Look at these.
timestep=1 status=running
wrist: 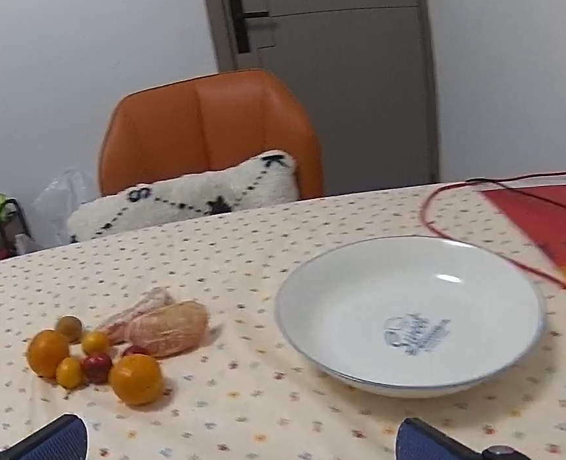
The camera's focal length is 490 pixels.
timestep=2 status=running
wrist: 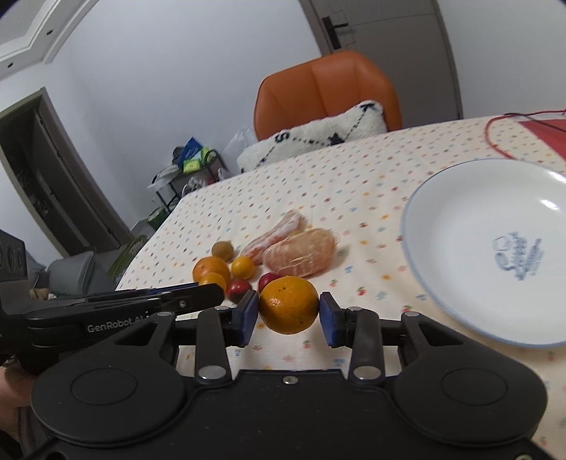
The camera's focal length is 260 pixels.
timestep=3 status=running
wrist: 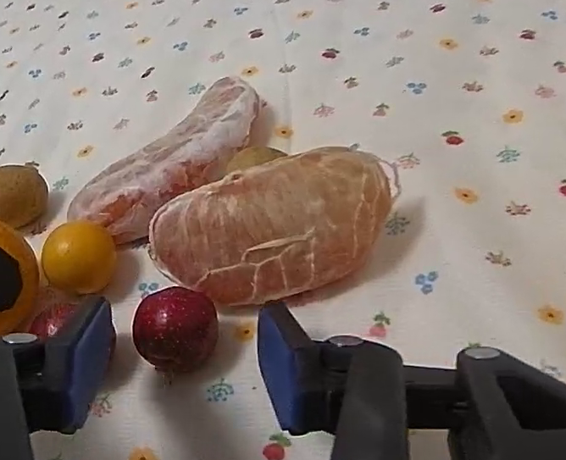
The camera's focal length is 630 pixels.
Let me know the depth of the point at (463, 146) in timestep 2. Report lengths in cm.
31.4 centimetres
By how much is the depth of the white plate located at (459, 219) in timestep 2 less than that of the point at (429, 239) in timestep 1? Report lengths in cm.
22.7 centimetres
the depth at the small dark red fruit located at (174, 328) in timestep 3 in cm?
16.8 centimetres
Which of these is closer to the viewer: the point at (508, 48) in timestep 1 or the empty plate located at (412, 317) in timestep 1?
The empty plate located at (412, 317) in timestep 1
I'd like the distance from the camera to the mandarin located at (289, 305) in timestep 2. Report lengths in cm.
12.3 centimetres
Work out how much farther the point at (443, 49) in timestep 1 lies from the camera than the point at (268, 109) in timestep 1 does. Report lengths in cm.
74.8 centimetres
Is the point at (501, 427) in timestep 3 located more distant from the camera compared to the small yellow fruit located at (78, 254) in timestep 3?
Nope
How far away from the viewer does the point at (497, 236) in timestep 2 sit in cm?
18.1 centimetres
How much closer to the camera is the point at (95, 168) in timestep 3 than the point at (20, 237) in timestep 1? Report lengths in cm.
160.2 centimetres
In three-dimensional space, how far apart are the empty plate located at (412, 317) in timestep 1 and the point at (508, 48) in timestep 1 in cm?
124.9 centimetres
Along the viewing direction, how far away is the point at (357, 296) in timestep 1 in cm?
42.1 centimetres
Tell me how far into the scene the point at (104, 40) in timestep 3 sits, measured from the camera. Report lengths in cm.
32.8 centimetres
